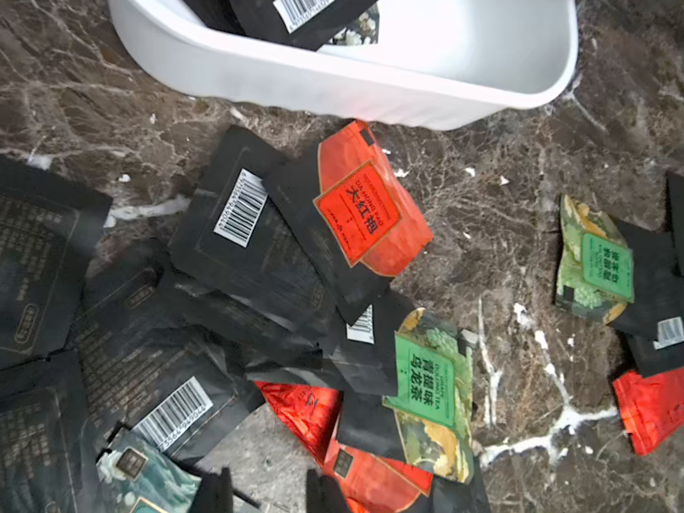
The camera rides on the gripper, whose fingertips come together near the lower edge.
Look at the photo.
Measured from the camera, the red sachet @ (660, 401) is 12.0 in away.
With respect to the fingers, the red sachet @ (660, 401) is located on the right.
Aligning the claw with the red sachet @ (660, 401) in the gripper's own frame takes 10.6 in to the right and 5.5 in down.
